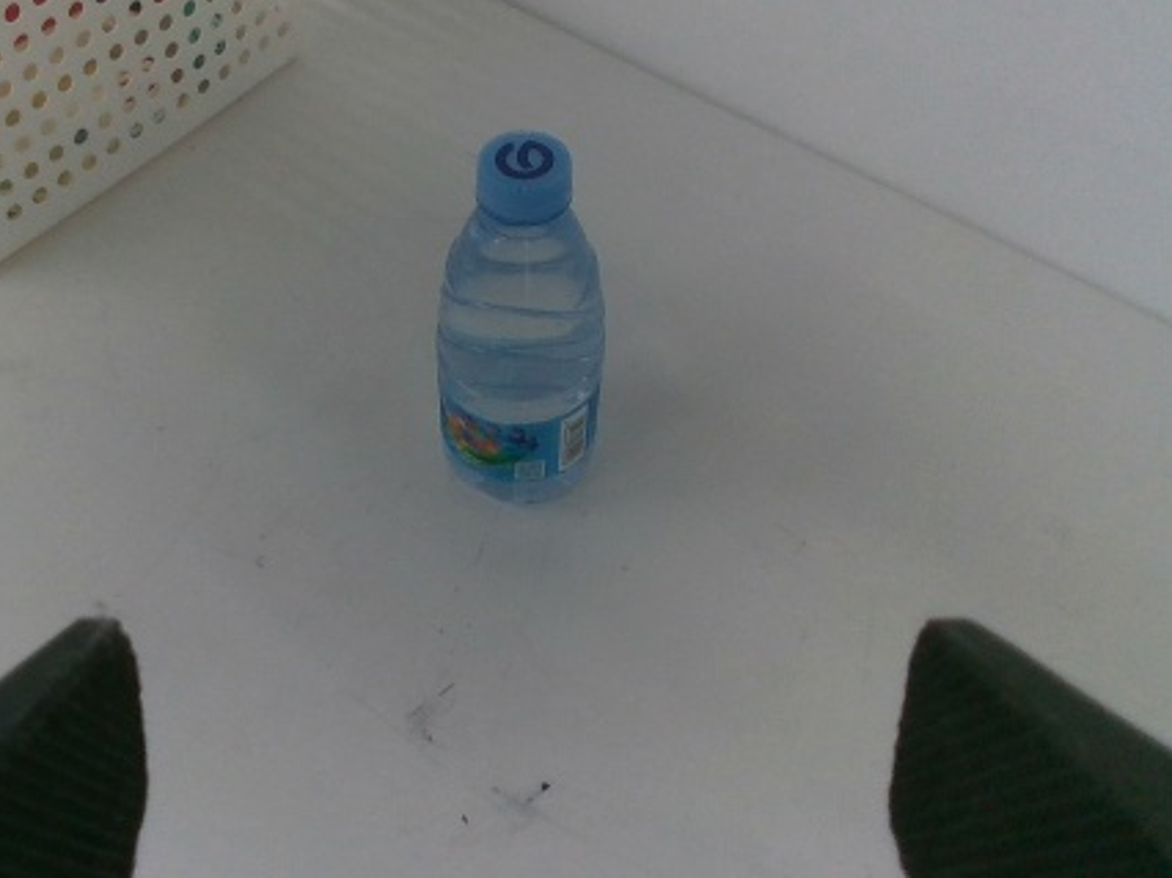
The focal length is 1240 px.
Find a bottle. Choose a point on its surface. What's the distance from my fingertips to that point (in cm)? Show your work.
Where the fingertips would meet: at (523, 713), depth ≈ 11.9 cm
Bottle: at (524, 331), depth ≈ 44.0 cm
Ahead = object depth - fingertip depth = 44.0 - 11.9 = 32.1 cm
Right of the fingertips ≈ 1.8 cm
Down from the fingertips ≈ -4.9 cm
Total distance = √(ahead² + right² + down²) = √(32.1² + 1.8² + (-4.9)²) = 32.5 cm
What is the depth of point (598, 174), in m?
0.659
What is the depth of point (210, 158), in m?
0.672
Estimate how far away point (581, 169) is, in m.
0.661
